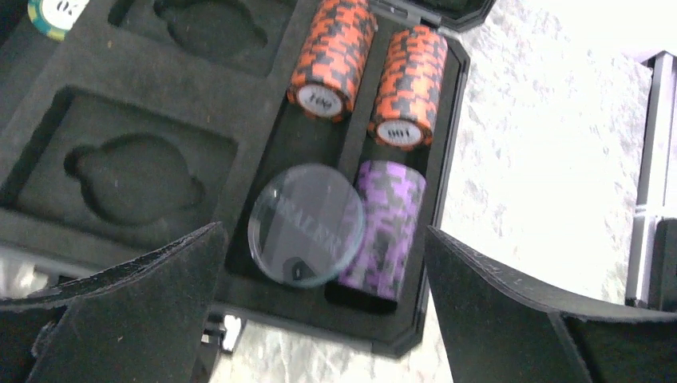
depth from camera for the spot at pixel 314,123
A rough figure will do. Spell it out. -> Twenty-two centimetres
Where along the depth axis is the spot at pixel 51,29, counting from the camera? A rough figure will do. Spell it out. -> Nineteen centimetres
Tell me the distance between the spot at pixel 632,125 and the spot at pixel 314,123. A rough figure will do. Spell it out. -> Thirty-two centimetres
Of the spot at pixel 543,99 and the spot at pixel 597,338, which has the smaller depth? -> The spot at pixel 597,338
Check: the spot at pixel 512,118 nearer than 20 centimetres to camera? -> Nope
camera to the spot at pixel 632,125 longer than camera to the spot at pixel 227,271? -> Yep
